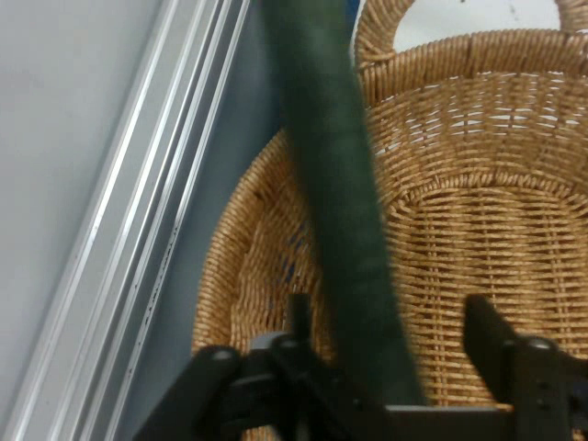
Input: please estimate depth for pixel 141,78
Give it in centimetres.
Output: 41.0 centimetres
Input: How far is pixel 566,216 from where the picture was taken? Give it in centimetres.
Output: 29.0 centimetres
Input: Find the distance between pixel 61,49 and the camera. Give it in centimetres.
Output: 39.0 centimetres
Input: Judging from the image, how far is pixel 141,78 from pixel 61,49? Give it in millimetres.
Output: 56 millimetres
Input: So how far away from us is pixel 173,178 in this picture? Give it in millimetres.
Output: 377 millimetres
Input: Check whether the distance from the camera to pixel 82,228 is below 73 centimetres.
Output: yes
